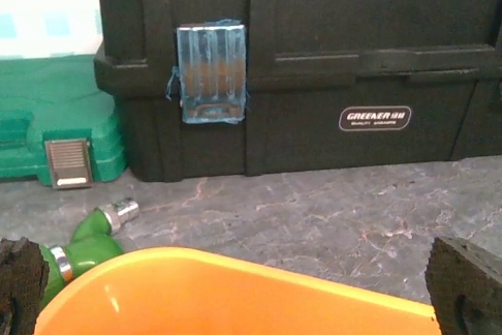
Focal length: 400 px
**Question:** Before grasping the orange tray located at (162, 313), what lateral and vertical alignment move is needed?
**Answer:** 4.0 cm left, then 10.1 cm down

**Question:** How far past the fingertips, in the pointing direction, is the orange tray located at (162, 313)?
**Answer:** 7.6 cm

